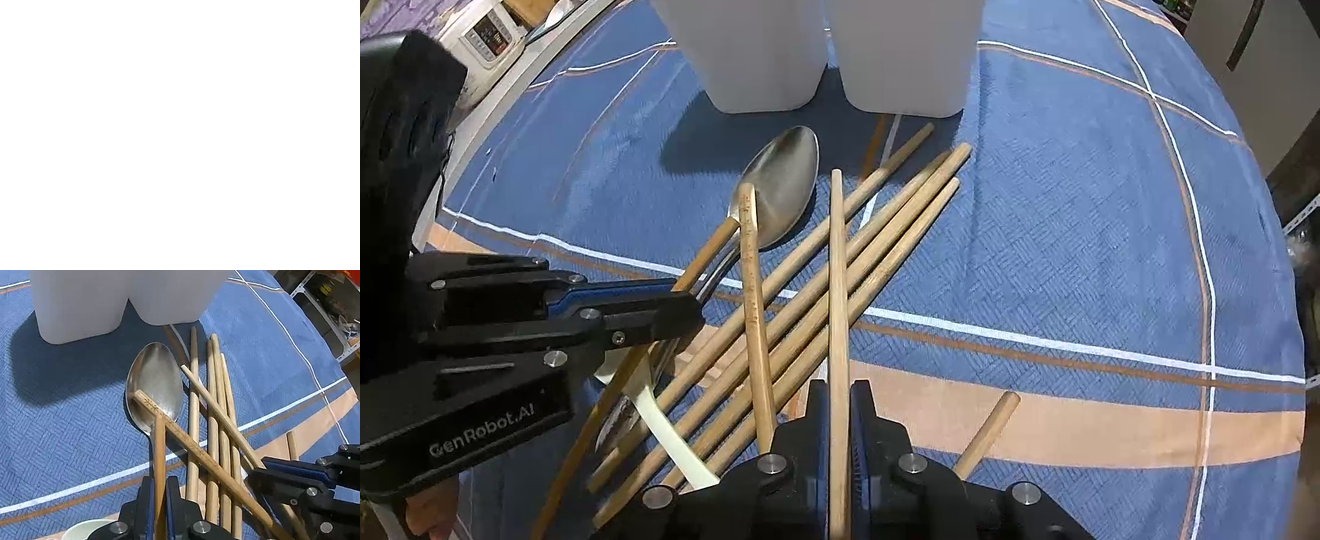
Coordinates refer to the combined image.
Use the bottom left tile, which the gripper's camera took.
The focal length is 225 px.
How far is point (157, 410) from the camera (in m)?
0.135
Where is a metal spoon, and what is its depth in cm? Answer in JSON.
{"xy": [157, 385], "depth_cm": 14.0}
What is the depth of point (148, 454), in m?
0.136
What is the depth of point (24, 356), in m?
0.133
